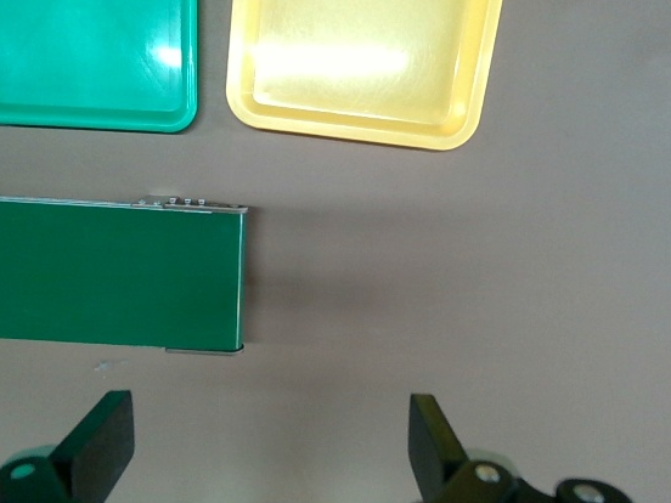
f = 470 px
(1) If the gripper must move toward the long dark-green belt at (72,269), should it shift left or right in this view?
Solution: left
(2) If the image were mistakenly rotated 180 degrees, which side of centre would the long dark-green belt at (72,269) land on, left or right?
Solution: right
